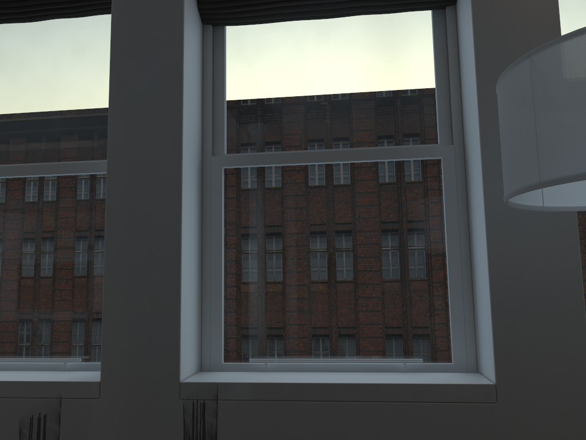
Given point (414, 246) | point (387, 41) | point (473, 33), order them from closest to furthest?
point (473, 33)
point (414, 246)
point (387, 41)

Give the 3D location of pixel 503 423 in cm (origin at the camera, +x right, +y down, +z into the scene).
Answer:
(91, 88, 220)

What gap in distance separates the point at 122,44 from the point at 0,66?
105cm

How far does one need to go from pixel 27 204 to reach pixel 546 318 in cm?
282

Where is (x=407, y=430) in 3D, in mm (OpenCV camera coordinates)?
(505, 930, 2245)

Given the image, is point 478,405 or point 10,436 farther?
point 10,436

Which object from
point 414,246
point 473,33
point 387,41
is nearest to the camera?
point 473,33

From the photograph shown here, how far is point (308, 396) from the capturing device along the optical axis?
91.1 inches

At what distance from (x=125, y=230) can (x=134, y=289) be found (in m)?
0.30

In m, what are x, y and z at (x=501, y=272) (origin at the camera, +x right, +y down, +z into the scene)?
(0.93, 0.24, 2.28)

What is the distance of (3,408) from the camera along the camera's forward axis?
2.48 m

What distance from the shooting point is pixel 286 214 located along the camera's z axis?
2.77 metres

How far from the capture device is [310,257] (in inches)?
107

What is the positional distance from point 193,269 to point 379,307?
3.25 feet

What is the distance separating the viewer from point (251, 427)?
2327 mm

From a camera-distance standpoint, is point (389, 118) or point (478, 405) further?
point (389, 118)

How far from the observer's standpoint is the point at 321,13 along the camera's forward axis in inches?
112

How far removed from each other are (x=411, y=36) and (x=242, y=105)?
3.36 feet

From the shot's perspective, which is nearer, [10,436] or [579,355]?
[579,355]

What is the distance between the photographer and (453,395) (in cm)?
224

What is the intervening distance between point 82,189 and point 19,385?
1.09 meters

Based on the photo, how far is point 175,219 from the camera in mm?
2493

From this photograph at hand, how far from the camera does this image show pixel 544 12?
94.4 inches
